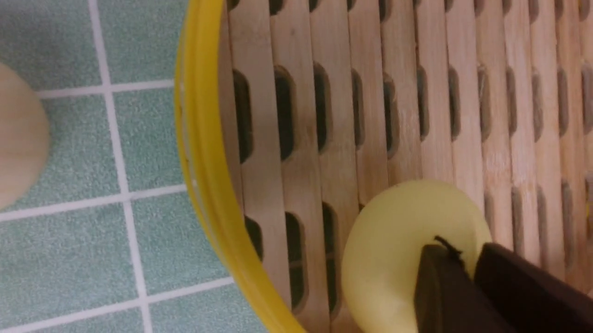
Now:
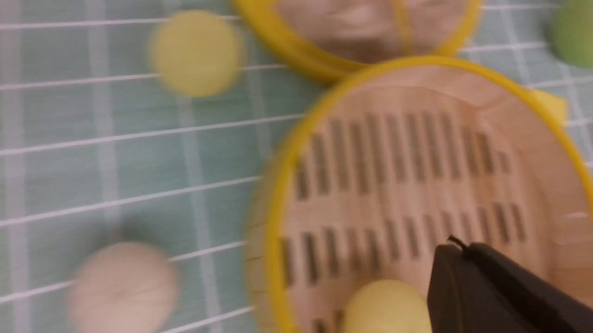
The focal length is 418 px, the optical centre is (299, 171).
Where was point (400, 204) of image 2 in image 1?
[446, 48]
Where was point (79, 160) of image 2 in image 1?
out of view
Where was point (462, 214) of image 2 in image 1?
[533, 80]
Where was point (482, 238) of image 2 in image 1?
[554, 121]
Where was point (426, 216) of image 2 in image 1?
[480, 75]
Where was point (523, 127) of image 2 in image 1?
out of view
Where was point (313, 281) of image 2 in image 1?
[285, 152]
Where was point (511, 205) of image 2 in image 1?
out of view
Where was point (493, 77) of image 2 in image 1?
out of view
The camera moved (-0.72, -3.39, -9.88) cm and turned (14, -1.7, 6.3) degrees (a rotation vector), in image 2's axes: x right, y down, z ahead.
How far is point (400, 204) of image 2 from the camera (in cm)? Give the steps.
Same point in image 1: (446, 48)
Lens distortion: small
With the camera's turn undone = (446, 48) rotated by (-14, 1.7, -6.3) degrees = (445, 137)
Parallax in y = 137 - 204 = -67 px
Pixels from centre = 137 - 171 = -34 px
Depth = (focal length * move down - pixels from centre * move ahead) / parallax = (418 * (-3.39) - (-34) * (-9.88)) / (-67) = (-1417.02 - 335.92) / (-67) = -1752.94 / (-67) = 26.2 cm
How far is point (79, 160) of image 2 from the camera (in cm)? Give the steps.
Same point in image 1: out of view, so can't triangulate
Estimated depth ~ 24.8 cm
